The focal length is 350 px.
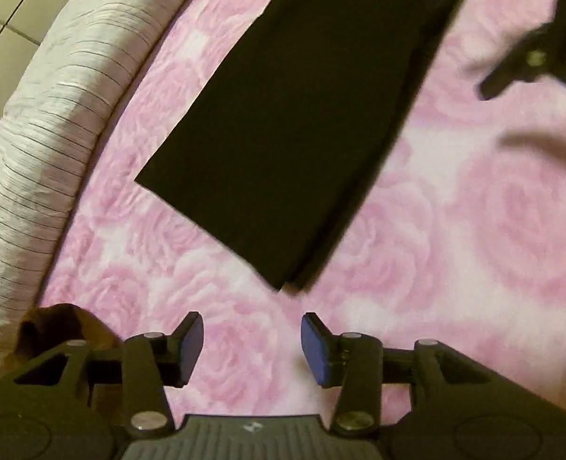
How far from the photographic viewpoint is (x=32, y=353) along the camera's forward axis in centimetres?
28.8

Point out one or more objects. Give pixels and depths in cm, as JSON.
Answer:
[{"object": "pink bedspread", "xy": [518, 227], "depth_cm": 17.4}, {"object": "folded black garment", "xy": [306, 113], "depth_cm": 27.4}]

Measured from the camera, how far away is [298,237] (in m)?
0.248

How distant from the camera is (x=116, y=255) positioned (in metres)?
0.367

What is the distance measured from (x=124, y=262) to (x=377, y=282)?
10.76 inches

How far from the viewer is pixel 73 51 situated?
0.427m

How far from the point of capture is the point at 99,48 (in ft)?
1.362

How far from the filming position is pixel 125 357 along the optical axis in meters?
0.084

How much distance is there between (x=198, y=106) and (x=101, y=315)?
0.258m

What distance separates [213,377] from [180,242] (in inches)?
5.06

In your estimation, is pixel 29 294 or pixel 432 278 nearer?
pixel 432 278

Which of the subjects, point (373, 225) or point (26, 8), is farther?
point (26, 8)

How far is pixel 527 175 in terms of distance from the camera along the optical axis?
0.581 feet

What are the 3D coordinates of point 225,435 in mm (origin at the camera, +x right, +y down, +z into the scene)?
(-10, 39, 58)

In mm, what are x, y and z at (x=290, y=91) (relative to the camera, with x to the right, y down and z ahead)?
(8, -120, 288)

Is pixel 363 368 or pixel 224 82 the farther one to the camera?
pixel 224 82

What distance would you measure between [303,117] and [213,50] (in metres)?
0.204

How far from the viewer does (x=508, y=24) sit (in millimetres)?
204
